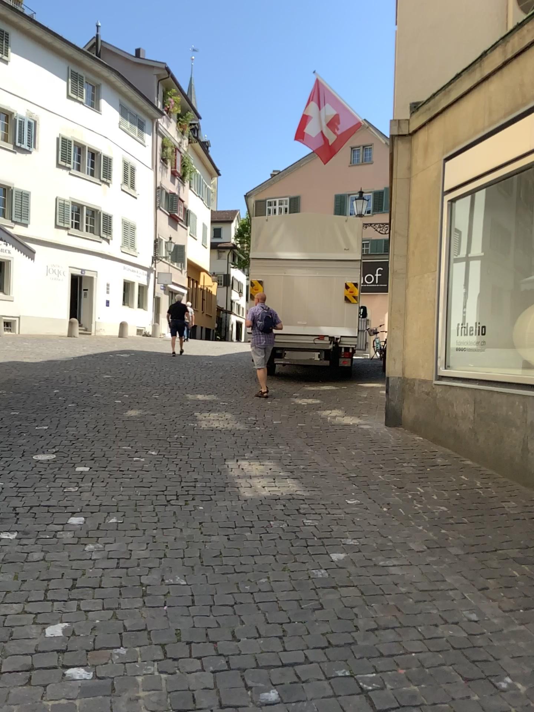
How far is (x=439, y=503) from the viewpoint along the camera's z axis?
441 centimetres

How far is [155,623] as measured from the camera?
2.62 m

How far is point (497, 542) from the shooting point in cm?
371

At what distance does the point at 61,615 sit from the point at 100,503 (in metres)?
1.49

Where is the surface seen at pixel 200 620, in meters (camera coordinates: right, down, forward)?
(-0.31, 1.20, 2.67)

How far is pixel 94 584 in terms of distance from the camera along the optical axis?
9.66 ft

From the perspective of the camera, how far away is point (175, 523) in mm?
3816

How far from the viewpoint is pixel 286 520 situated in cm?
397

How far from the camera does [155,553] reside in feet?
11.0

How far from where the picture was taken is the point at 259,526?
12.6ft

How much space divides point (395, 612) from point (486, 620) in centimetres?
43

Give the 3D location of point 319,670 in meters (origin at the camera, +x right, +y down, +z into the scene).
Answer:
(0.20, 1.25, 2.34)

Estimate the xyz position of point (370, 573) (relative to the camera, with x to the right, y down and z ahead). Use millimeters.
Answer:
(559, 1204, 3252)

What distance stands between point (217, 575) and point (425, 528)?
1.54m

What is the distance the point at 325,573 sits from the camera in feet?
10.6
